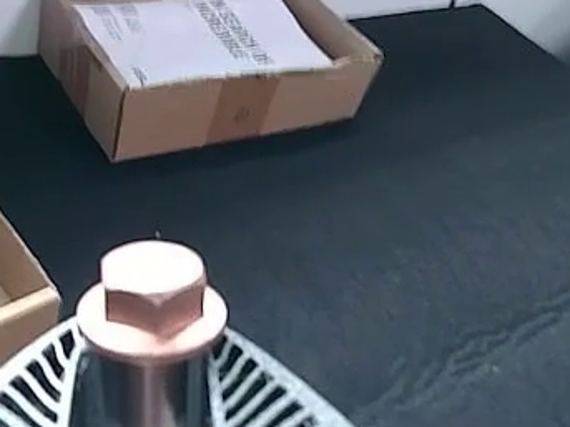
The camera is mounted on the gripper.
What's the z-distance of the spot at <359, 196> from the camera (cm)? approx. 43.2 cm
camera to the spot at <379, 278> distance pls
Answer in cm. approx. 39.0 cm
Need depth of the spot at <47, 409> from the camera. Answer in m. approx. 0.101 m
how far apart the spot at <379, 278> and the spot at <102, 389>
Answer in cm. approx. 28.9 cm
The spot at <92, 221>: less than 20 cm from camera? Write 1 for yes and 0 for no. 0
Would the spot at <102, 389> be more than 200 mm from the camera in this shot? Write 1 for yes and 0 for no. 0
